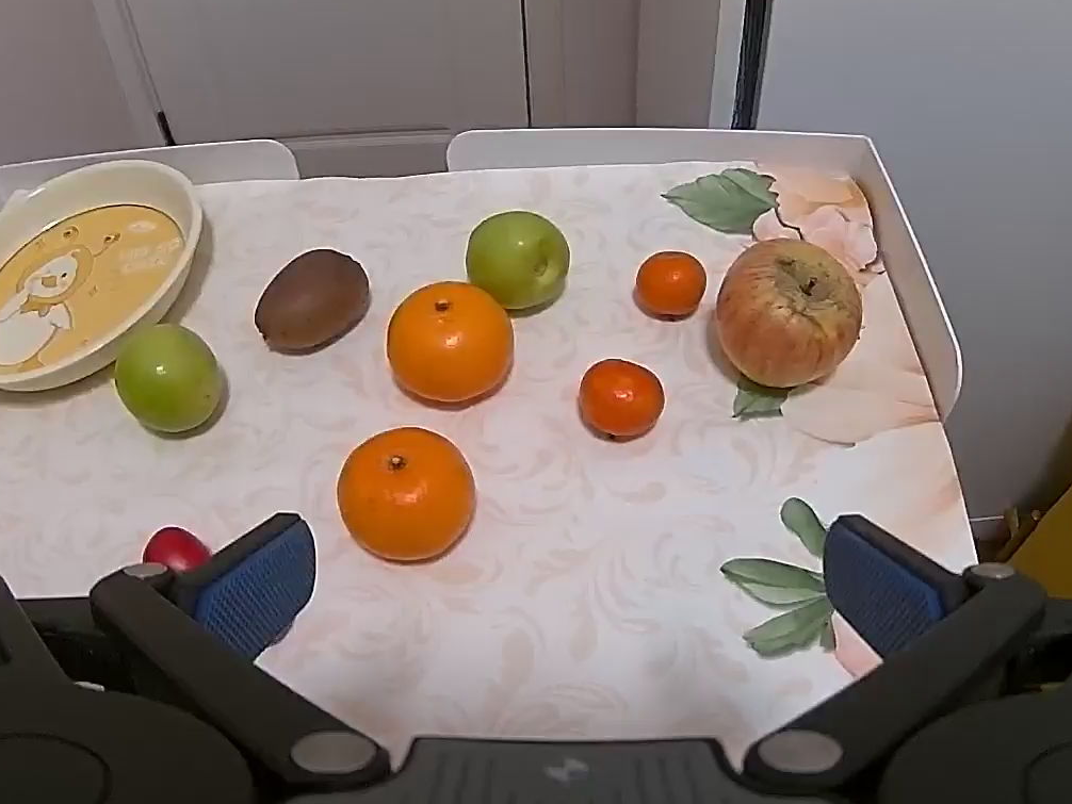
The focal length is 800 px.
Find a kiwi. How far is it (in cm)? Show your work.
Location: (313, 301)
Edge pixels: (261, 334), (361, 268)
Span in the image = √((361 - 261)² + (334 - 268)²) = 120 px
True span ≈ 6.4 cm
Distance = focal length × true span / span in the image = 800 × 6.4 / 120 = 42.7 cm
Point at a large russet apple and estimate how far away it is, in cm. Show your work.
Location: (786, 311)
Edge pixels: (788, 239), (788, 388)
Span in the image = 388 - 239 = 149 px
True span ≈ 7.1 cm
Distance = focal length × true span / span in the image = 800 × 7.1 / 149 = 38.1 cm
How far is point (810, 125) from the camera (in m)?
0.558
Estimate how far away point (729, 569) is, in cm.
32.5
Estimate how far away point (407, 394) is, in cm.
39.3
